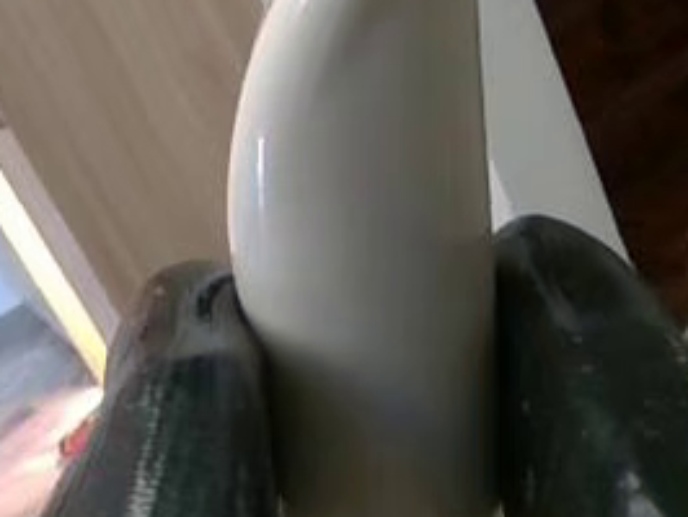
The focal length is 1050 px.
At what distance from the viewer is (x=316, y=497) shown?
87mm

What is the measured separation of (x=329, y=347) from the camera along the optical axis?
80mm

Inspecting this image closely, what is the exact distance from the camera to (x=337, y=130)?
7.3cm

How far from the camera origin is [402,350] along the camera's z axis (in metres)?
0.080

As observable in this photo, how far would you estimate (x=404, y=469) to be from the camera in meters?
0.085

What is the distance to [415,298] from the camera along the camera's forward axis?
0.258 feet

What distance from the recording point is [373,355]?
0.261 ft

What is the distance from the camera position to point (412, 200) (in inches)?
2.98

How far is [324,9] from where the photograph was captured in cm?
7.0
